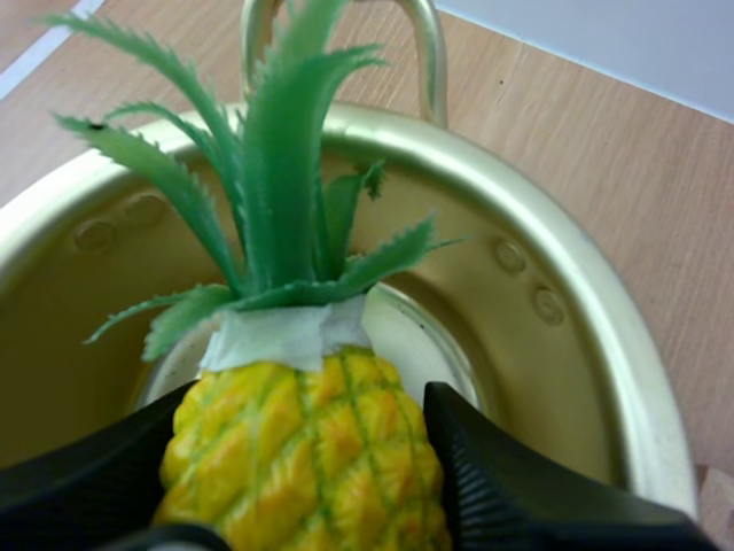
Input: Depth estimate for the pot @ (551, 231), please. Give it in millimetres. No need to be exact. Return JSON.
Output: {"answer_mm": 95}
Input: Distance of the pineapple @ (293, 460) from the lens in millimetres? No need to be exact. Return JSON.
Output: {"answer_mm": 69}
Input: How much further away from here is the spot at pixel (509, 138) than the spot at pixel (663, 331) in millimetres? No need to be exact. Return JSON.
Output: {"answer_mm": 31}
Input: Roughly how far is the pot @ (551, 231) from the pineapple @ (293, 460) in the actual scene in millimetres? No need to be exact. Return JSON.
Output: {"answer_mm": 69}
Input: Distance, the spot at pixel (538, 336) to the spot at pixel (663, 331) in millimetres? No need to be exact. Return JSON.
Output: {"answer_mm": 83}
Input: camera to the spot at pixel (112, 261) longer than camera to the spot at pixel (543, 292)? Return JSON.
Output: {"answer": true}
